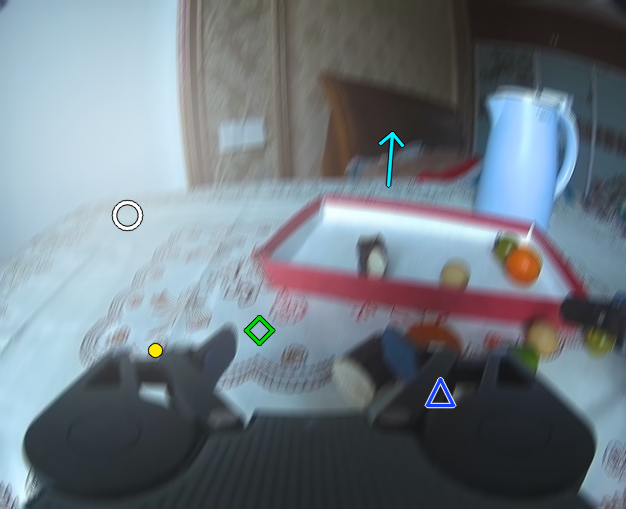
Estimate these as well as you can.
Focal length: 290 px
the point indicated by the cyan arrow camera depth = 141.5 cm
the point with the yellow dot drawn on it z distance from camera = 19.6 cm
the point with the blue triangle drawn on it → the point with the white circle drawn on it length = 59.0 cm
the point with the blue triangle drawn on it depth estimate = 7.2 cm
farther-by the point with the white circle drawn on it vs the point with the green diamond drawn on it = 26.8 cm
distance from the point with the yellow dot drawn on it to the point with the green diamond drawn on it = 8.5 cm
